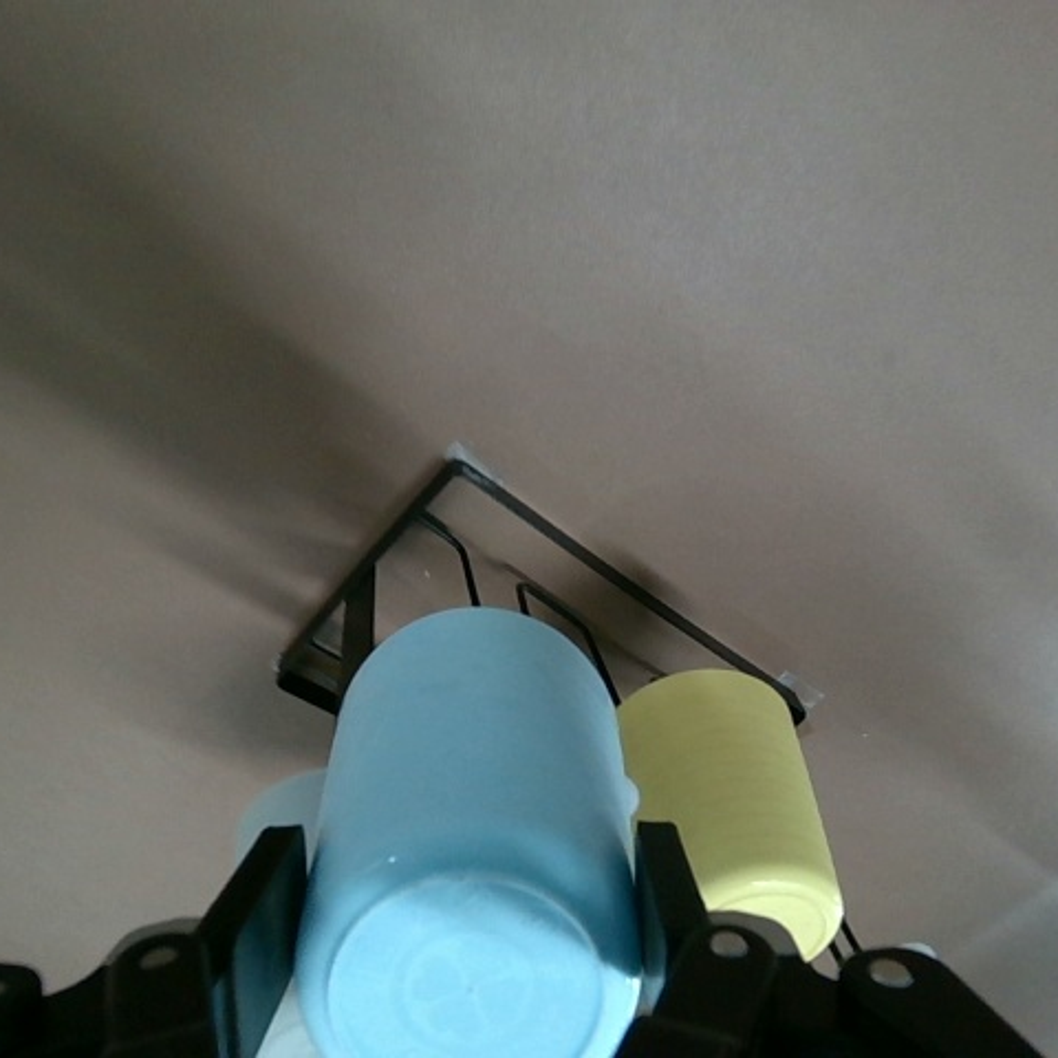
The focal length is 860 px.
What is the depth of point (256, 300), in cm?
30.5
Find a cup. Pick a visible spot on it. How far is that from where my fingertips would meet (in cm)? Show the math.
Where the fingertips would meet: at (471, 861), depth ≈ 16.4 cm
Cup: at (470, 891), depth ≈ 13.0 cm
Forward = object depth - fingertip depth = 13.0 - 16.4 = -3.4 cm
Right of the fingertips ≈ 0.2 cm
Down from the fingertips ≈ -0.8 cm
Distance = sqrt(forward^2 + right^2 + down^2) = sqrt((-3.4)^2 + 0.2^2 + (-0.8)^2) = 3.5 cm
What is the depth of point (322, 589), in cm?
37.0
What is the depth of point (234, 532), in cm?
35.0
